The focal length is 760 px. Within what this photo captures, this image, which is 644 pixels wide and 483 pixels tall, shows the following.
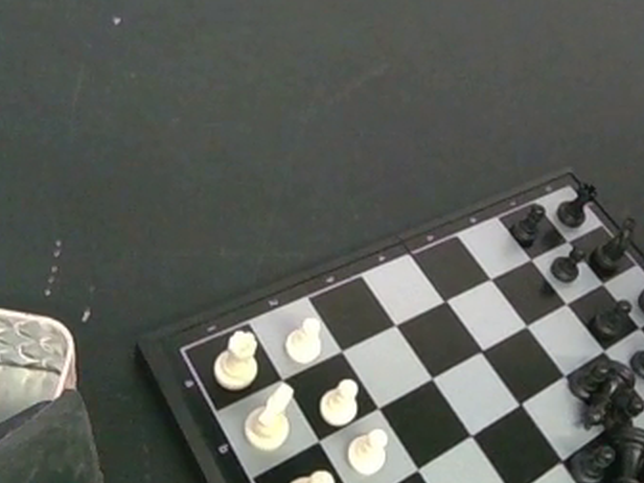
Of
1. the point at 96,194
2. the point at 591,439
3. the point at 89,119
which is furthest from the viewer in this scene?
the point at 89,119

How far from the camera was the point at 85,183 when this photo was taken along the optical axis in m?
0.40

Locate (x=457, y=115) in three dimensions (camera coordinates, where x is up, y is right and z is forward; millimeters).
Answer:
(84, 90, 492)

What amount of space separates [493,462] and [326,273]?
12.0 centimetres

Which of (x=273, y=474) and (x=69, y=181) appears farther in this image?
(x=69, y=181)

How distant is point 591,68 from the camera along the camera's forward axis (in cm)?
56.0

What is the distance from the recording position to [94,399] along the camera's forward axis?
1.100 feet

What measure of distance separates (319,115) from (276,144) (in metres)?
0.04

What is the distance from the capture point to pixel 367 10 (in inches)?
21.15

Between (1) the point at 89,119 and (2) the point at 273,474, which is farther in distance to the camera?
(1) the point at 89,119

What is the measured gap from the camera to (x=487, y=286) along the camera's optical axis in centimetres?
39.4

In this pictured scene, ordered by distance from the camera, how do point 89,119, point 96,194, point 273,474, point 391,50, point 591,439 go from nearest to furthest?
point 273,474
point 591,439
point 96,194
point 89,119
point 391,50

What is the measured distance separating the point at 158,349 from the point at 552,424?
18.5 cm

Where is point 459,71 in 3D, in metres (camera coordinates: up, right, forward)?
(0.121, 0.097, 0.520)

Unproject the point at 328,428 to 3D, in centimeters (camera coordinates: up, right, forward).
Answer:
(-8.0, 0.4, 33.1)

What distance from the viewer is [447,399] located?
0.35 metres

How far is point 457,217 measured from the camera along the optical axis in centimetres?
41.9

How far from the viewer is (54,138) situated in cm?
41.0

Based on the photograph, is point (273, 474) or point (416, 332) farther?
point (416, 332)

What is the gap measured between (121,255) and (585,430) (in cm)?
23.9

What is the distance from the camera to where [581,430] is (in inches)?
14.00

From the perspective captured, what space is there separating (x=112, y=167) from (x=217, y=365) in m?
0.13

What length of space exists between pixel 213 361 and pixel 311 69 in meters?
0.22
